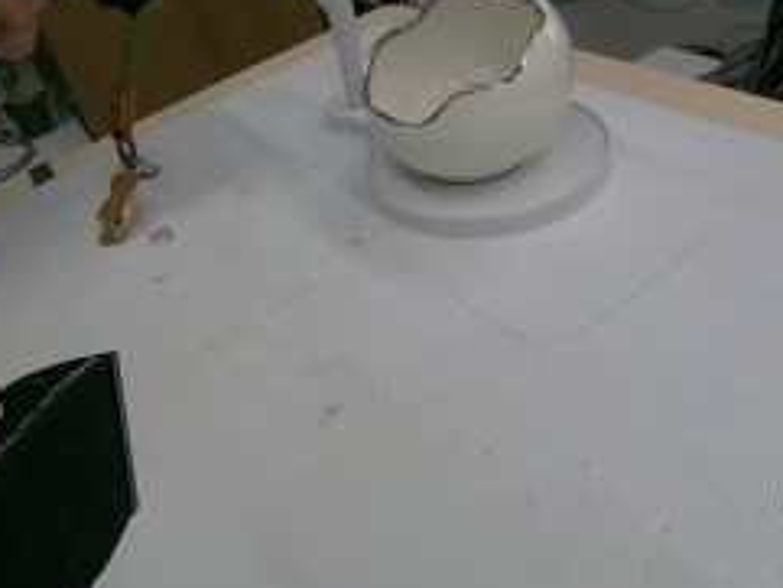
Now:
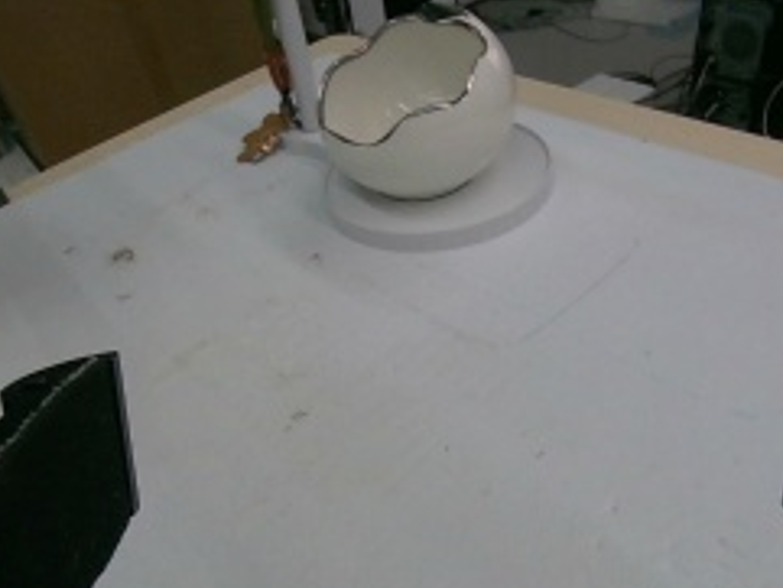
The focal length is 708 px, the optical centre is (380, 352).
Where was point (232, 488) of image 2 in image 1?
[261, 485]
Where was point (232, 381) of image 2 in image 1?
[266, 371]
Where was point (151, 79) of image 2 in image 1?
[202, 50]
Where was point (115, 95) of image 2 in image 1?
[167, 67]
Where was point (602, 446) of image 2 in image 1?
[654, 458]
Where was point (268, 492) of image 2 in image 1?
[297, 490]
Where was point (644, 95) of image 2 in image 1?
[711, 70]
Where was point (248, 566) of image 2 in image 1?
[274, 569]
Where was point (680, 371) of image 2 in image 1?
[744, 379]
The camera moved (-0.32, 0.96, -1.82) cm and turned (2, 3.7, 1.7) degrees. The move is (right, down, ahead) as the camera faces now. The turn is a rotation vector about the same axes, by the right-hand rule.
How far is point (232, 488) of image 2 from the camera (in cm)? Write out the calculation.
Match in image 1: (261, 485)
Lens distortion: small
With the camera's turn undone = (261, 485) rotated by (-2, -3.7, -1.7) degrees = (217, 517)
Disparity in y = 517 - 488 = 29 px
Pixels from centre = 517 - 352 = 165 px
Depth = (focal length × move down - pixels from centre × move ahead) / disparity = (708 × 0.96 - 165 × (-1.82)) / 29 = (679.68 - (-300.3)) / 29 = 979.98 / 29 = 33.8 cm
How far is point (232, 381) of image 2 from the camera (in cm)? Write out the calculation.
Match in image 1: (266, 371)
Lens distortion: small
With the camera's turn undone = (266, 371) rotated by (-2, -3.7, -1.7) degrees = (219, 400)
Disparity in y = 400 - 381 = 19 px
Pixels from centre = 400 - 352 = 48 px
Depth = (focal length × move down - pixels from centre × move ahead) / disparity = (708 × 0.96 - 48 × (-1.82)) / 19 = (679.68 - (-87.36)) / 19 = 767.04 / 19 = 40.4 cm
